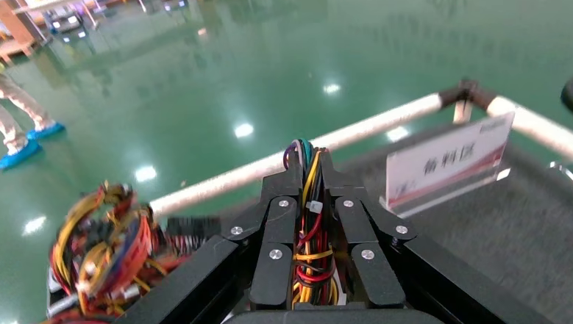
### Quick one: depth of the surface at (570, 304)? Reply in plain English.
From the lens, the surface at (570, 304) is about 31.9 centimeters away.

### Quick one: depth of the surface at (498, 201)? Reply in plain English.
From the lens, the surface at (498, 201) is about 42.5 centimeters away.

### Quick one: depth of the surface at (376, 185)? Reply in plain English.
From the lens, the surface at (376, 185) is about 48.9 centimeters away.

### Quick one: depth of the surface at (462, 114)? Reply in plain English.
From the lens, the surface at (462, 114) is about 56.2 centimeters away.

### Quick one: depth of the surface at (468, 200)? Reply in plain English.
From the lens, the surface at (468, 200) is about 43.7 centimeters away.

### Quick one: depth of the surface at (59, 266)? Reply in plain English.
From the lens, the surface at (59, 266) is about 28.8 centimeters away.

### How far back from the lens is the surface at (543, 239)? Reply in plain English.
The surface at (543, 239) is at a depth of 37.6 centimeters.

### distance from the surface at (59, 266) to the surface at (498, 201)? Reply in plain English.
Straight-line distance, the surface at (59, 266) to the surface at (498, 201): 50.8 centimeters.

